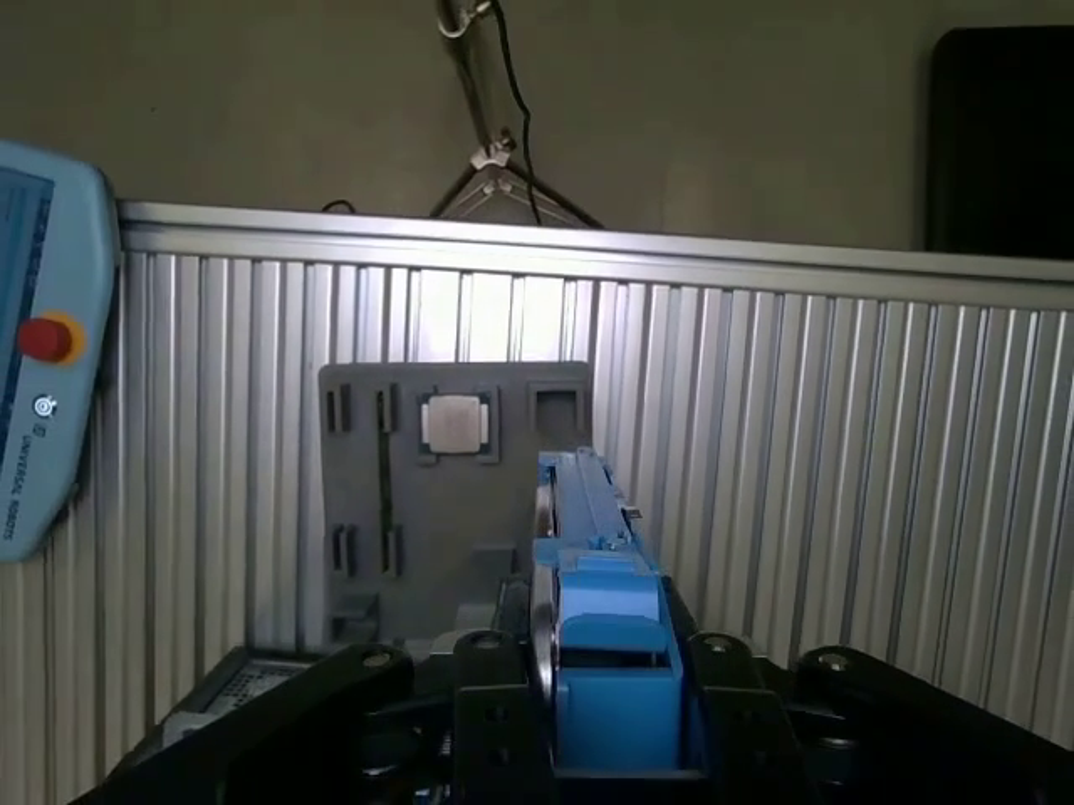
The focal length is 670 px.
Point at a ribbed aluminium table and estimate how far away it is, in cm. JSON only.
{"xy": [838, 470], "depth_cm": 51.8}
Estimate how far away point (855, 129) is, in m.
1.277
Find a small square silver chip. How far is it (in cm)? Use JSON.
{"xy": [458, 423], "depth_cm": 49.1}
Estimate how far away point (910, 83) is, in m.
1.275
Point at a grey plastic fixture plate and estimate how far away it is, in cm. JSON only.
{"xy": [455, 519], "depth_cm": 51.3}
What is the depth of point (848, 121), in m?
1.276
